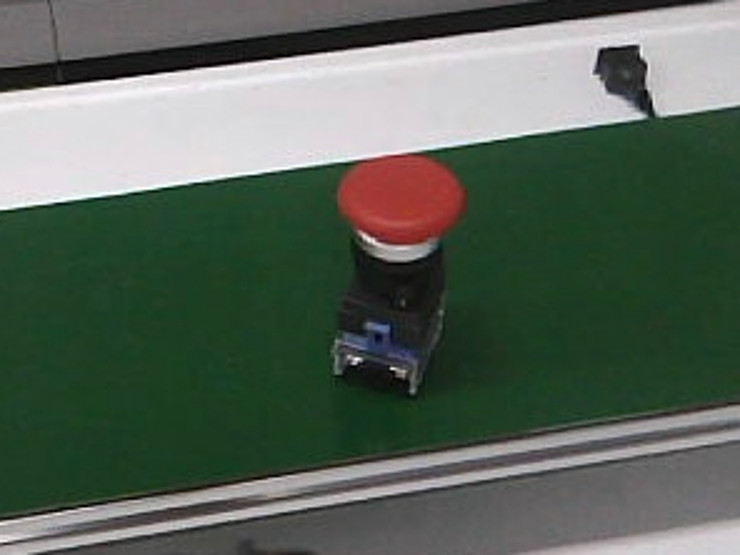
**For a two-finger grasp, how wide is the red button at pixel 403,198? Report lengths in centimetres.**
~3.7 cm

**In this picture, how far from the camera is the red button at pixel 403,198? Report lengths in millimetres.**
~362 mm

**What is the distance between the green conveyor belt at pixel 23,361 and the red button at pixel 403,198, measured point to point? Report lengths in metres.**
~0.150 m

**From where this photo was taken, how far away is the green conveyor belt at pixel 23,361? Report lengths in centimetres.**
~43.0 cm

